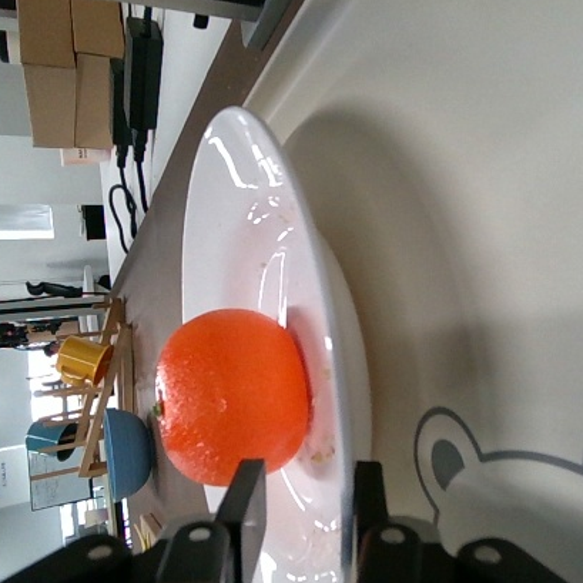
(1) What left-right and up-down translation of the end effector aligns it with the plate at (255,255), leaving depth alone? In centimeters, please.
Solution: 3 cm left; 7 cm up
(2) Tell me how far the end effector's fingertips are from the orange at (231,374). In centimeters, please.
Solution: 7 cm
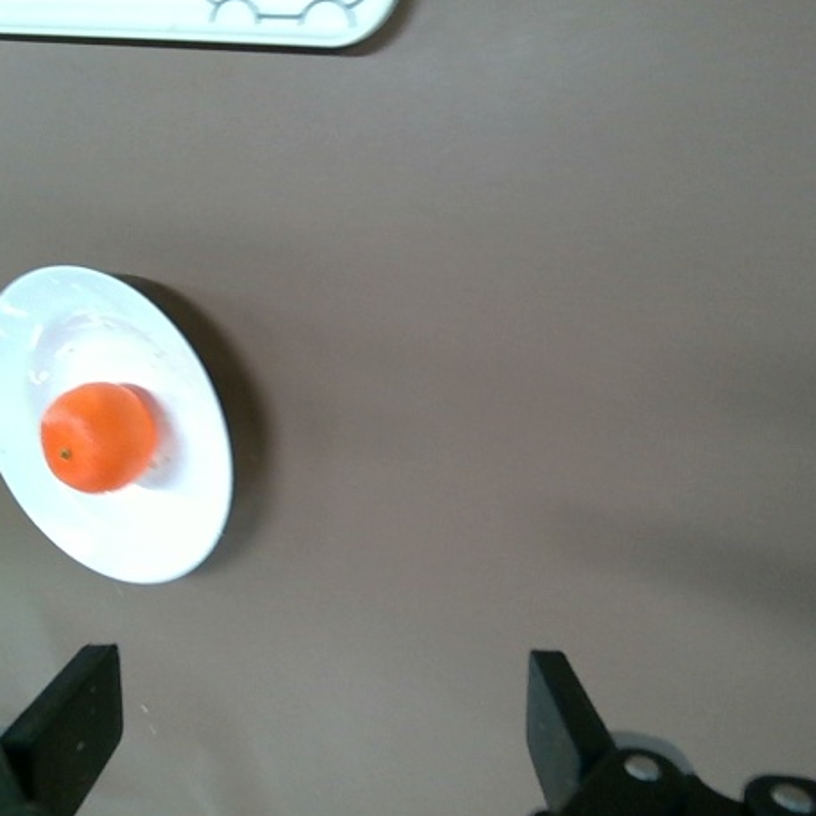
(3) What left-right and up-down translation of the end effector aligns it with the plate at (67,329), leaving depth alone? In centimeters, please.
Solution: 20 cm left; 8 cm up
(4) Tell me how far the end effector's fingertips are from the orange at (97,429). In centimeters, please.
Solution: 32 cm
